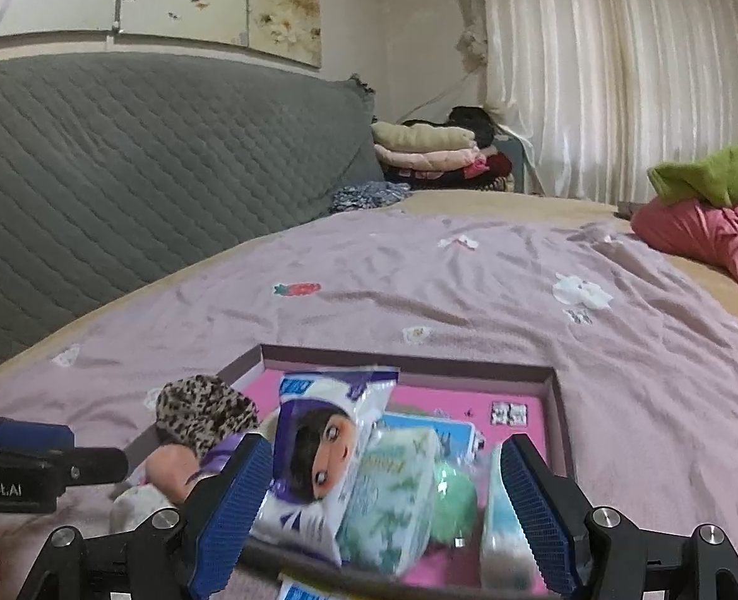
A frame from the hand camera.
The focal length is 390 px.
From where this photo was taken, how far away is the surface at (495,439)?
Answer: 11.0 in
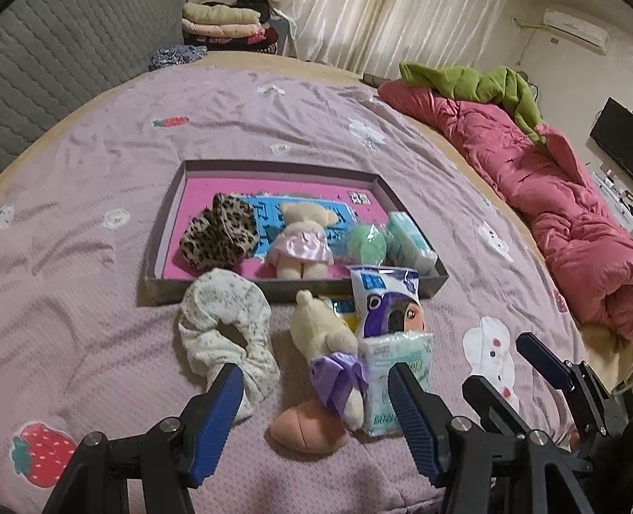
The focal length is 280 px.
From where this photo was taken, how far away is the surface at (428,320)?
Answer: 11.4 in
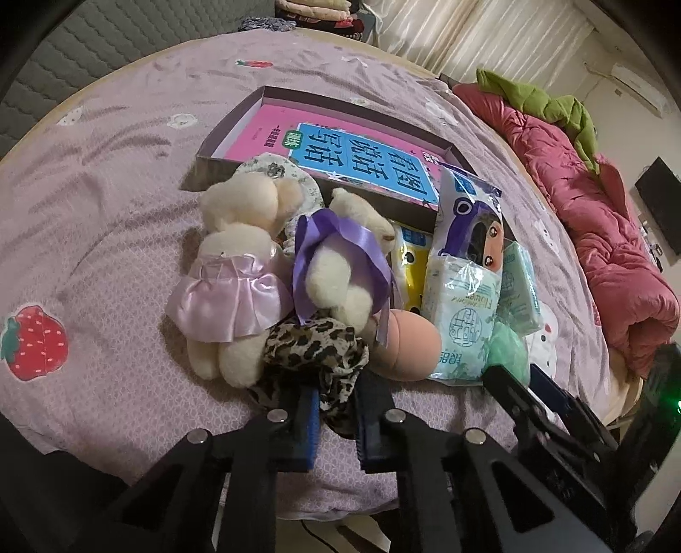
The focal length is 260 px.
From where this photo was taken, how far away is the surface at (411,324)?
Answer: 5.3 in
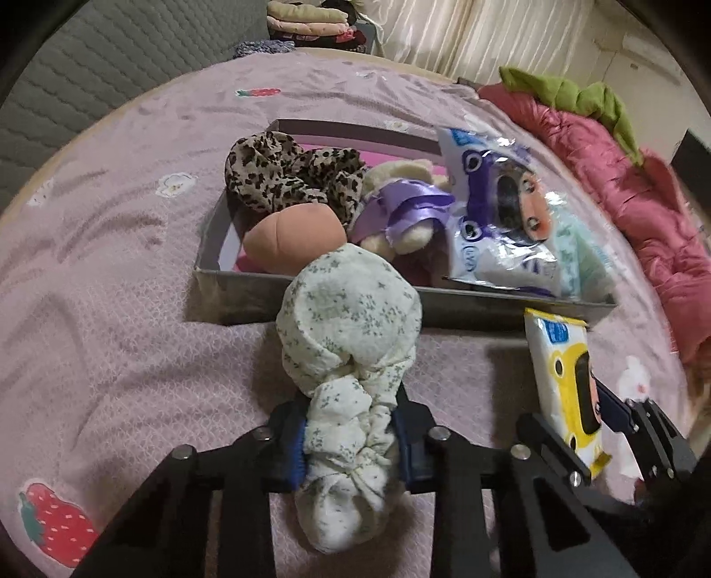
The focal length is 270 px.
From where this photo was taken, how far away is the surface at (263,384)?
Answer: 4.5 in
